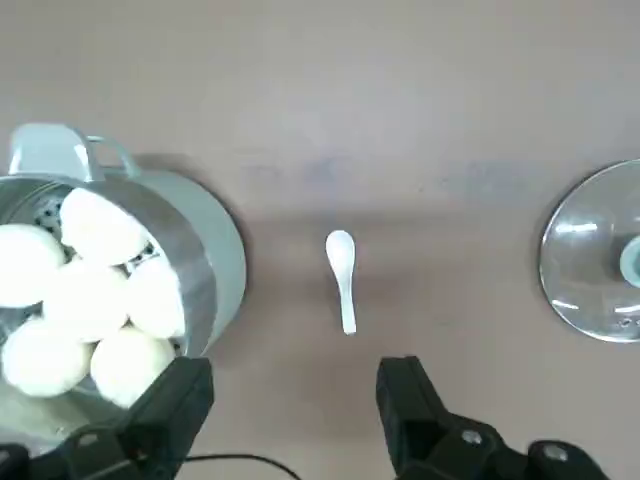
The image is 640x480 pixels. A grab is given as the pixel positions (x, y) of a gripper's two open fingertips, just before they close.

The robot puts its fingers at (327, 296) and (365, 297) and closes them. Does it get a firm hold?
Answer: Yes

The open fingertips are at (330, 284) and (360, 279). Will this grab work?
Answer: Yes

